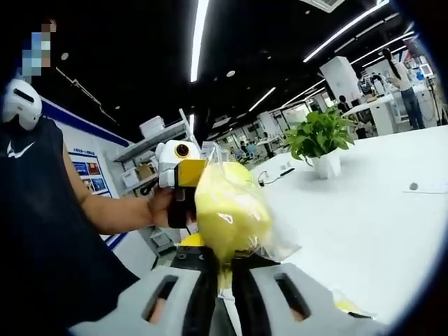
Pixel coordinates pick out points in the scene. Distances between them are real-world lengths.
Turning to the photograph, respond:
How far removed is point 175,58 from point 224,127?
12.514 ft

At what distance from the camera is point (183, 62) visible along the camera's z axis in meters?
2.07

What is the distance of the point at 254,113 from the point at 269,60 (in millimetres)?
2738

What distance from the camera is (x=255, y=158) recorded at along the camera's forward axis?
540.7 centimetres

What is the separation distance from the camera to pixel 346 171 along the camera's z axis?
527 millimetres

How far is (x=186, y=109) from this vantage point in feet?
12.86

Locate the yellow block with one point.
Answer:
[227,210]

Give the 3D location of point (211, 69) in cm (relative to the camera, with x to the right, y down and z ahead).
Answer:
(-29.3, -201.7, 263.6)

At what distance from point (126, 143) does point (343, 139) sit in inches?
150.44

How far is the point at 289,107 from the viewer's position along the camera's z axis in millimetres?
5092

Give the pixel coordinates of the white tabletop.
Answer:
[364,224]

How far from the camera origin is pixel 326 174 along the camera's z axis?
0.58 metres

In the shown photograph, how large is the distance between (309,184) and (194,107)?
4.06m

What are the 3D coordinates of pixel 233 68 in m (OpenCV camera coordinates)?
(0.196, -2.226, 2.857)

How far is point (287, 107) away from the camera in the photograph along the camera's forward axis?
512.9 centimetres

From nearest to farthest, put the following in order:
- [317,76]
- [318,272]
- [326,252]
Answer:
[318,272] → [326,252] → [317,76]

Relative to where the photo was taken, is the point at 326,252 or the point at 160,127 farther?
the point at 160,127

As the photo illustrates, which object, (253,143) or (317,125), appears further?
(253,143)

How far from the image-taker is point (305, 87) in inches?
183.95
